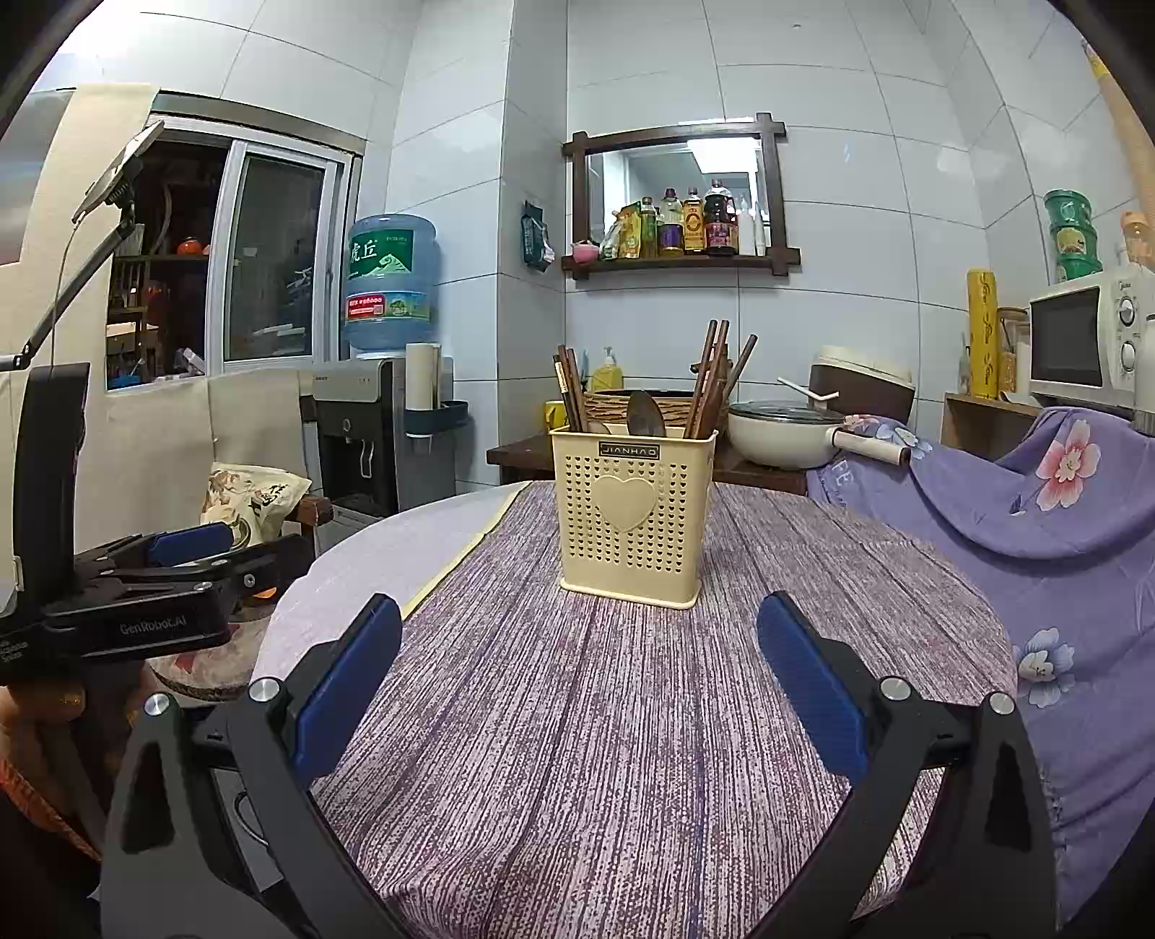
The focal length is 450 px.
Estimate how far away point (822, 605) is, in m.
0.36
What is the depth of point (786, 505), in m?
0.66
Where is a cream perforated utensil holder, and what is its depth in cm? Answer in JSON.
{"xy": [632, 497], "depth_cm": 37.7}
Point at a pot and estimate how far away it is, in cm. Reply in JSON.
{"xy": [779, 435], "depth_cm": 86.3}
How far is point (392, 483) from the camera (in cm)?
108.4
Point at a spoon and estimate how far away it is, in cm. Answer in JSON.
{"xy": [643, 415], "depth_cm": 41.7}
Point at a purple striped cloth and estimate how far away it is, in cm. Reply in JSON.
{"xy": [555, 760], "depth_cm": 21.3}
